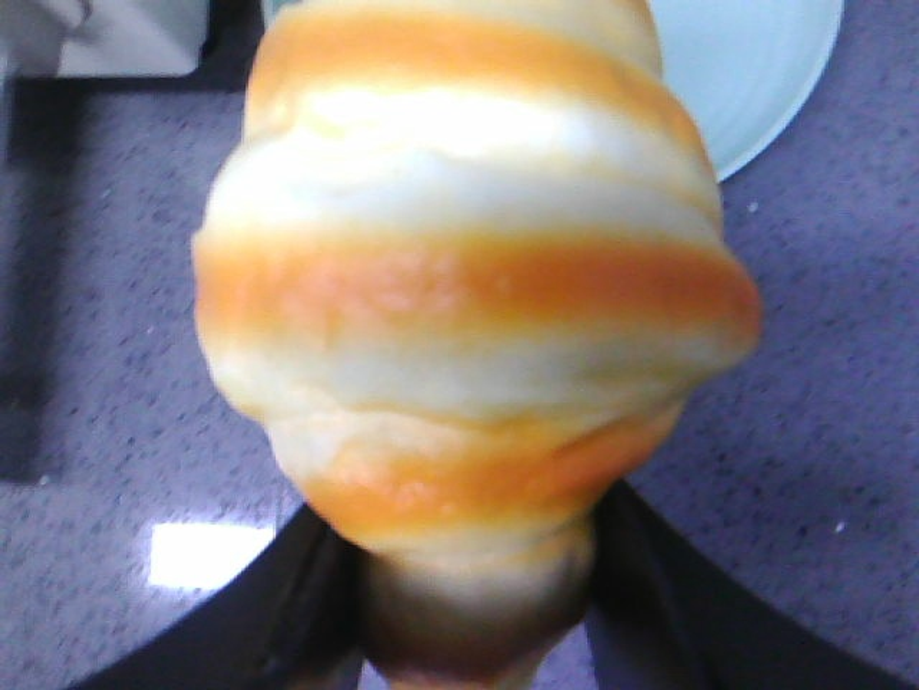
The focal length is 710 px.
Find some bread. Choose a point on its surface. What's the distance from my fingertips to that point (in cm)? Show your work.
Where the fingertips would meet: at (473, 522), depth: about 11.7 cm
Bread: at (474, 288), depth: about 7.7 cm
Ahead = object depth - fingertip depth = 7.7 - 11.7 = -4.0 cm
Right of the fingertips: about -0.1 cm
Down from the fingertips: about -3.6 cm
Distance = sqrt(ahead^2 + right^2 + down^2) = sqrt((-4.0)^2 + (-0.1)^2 + (-3.6)^2) = 5.4 cm
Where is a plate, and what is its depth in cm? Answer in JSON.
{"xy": [744, 61], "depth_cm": 25.4}
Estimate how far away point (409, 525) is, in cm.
8.5
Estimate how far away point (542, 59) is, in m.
0.086
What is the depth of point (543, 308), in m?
0.078
